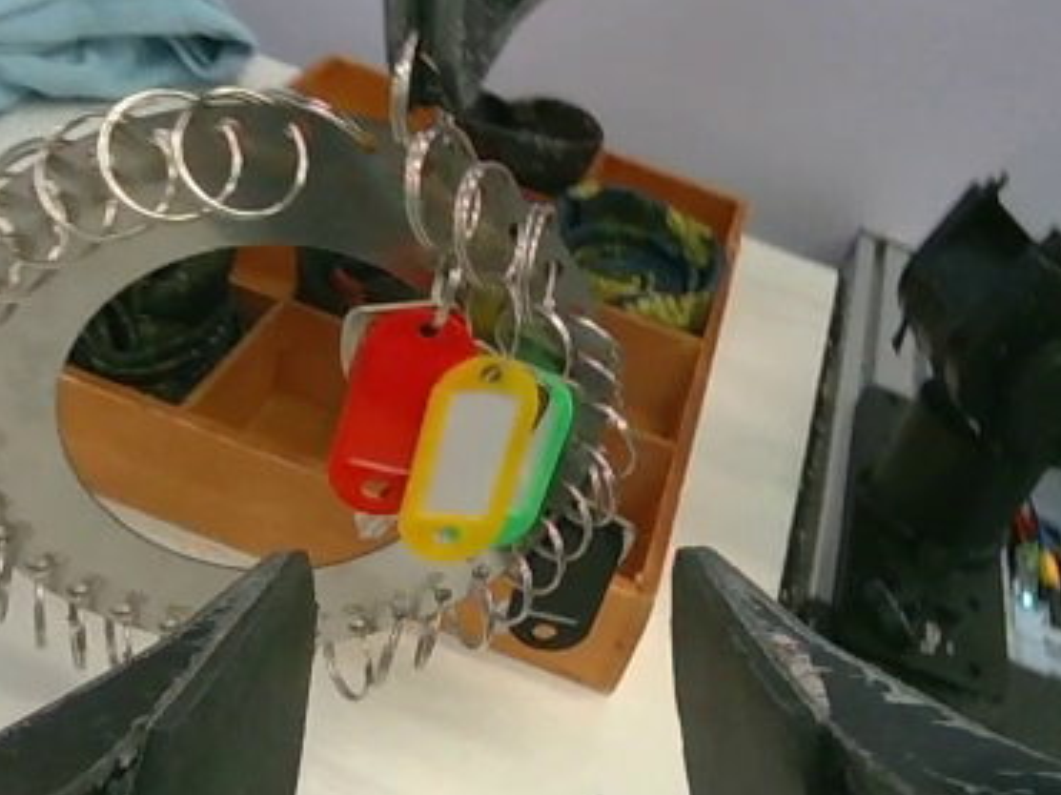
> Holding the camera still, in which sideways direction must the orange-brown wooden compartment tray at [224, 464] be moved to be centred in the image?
Right
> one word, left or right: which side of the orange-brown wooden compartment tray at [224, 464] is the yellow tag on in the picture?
Right
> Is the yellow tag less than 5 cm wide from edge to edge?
Yes
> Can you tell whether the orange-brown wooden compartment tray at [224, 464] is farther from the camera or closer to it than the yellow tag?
Farther
